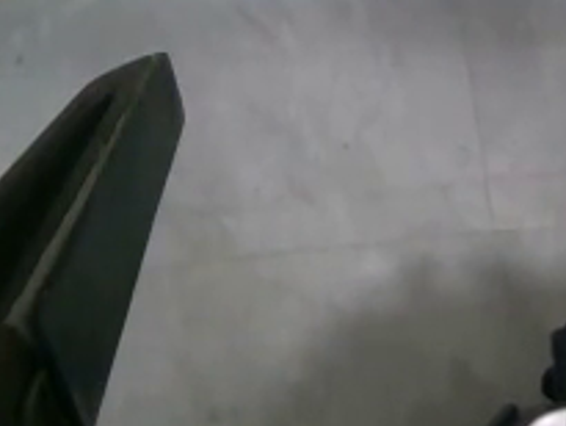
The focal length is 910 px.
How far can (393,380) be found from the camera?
2.487 ft

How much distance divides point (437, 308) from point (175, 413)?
0.225 metres

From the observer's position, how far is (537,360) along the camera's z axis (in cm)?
76.3

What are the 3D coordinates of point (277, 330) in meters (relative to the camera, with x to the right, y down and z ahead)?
(-0.001, 0.094, 0.766)

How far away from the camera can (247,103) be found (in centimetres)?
80.6

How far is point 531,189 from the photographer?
79.4cm

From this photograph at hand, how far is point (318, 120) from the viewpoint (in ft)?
2.642

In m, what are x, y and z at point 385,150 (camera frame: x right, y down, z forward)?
(0.091, -0.055, 0.801)

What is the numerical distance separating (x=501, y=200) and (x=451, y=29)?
0.167 meters

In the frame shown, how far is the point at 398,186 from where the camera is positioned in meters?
0.794

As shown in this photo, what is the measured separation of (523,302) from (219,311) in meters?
0.255

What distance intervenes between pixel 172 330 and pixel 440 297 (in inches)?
8.67

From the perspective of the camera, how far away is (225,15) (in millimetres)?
819

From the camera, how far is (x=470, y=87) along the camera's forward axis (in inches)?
32.01

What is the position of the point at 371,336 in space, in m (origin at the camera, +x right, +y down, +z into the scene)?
(0.075, 0.101, 0.766)

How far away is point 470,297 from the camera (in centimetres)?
77.4
